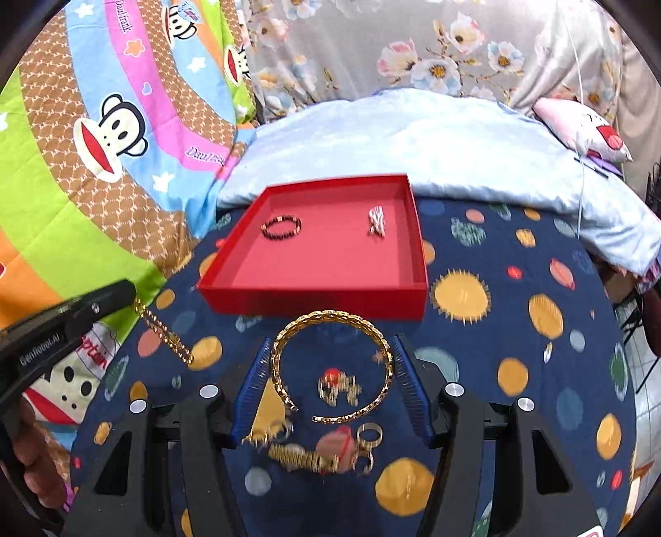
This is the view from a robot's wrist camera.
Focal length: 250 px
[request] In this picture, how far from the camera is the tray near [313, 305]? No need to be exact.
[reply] Depth: 10 in.
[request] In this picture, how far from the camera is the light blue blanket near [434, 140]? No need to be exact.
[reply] Depth: 20 in.
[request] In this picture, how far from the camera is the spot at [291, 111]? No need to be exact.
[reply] Depth: 40 in.
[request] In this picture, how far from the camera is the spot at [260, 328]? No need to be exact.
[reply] Depth: 10 in.
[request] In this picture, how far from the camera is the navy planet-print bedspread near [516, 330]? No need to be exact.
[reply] Depth: 8 in.
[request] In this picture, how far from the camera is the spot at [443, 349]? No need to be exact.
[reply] Depth: 8 in.
